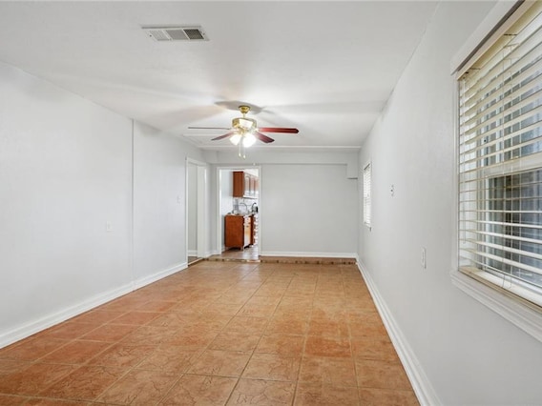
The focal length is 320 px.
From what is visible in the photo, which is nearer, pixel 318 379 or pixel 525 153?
pixel 525 153

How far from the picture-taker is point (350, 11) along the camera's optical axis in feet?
6.32

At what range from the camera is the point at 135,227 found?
14.9 ft

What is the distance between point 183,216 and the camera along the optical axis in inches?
234

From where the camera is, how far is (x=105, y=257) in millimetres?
3991

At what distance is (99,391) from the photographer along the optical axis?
83.4 inches

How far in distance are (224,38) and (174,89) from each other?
3.92 feet

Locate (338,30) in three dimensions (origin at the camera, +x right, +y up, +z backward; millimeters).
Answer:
(443, 1139, -2130)

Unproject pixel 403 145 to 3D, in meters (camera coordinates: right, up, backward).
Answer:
(1.10, 0.48, -2.69)

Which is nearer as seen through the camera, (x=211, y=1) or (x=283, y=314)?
(x=211, y=1)

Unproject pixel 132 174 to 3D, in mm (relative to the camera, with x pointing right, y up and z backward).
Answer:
(-1906, 386, -4480)

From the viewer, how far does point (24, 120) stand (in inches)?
115

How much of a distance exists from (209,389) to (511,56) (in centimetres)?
236

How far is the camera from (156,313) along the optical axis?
11.9 feet

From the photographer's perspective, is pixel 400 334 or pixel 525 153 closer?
pixel 525 153

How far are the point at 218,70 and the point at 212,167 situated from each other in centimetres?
471

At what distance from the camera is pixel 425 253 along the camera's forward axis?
2031 millimetres

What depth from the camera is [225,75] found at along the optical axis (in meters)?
2.91

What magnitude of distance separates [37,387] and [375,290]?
3499 mm

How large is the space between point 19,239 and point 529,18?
145 inches

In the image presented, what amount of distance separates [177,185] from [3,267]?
10.2ft

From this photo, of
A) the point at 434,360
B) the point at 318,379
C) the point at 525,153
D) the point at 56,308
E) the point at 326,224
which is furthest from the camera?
the point at 326,224

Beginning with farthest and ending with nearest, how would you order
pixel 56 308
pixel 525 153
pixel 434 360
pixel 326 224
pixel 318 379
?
pixel 326 224 > pixel 56 308 > pixel 318 379 > pixel 434 360 > pixel 525 153
